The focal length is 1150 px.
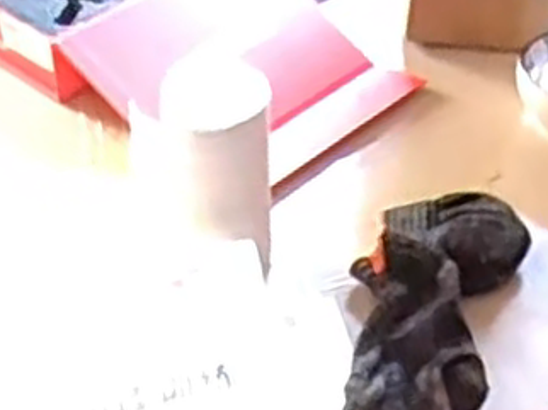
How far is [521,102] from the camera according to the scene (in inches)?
32.99

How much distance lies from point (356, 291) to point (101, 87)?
9.60 inches

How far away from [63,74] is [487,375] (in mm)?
377

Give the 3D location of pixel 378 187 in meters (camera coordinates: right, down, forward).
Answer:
(0.073, -0.012, 0.805)

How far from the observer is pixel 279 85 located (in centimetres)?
85.8

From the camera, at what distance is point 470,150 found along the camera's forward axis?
843 mm

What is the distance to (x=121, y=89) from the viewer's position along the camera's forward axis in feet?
2.69

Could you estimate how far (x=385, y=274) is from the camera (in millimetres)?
698

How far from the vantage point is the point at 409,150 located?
833 mm

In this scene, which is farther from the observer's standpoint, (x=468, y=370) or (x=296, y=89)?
(x=296, y=89)

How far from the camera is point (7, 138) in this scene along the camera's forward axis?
840 millimetres

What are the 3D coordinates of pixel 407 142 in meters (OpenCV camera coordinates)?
(0.097, -0.045, 0.835)

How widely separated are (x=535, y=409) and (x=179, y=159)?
250 mm

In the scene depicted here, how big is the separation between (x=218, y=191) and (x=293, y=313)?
96 millimetres

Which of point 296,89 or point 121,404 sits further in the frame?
point 296,89

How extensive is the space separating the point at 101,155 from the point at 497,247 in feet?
0.95

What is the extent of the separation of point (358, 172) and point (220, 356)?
19.1 centimetres

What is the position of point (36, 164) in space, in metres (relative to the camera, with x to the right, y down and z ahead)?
(-0.169, -0.029, 0.826)

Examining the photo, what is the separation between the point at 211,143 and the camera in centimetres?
64.7

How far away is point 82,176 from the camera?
81.6 cm
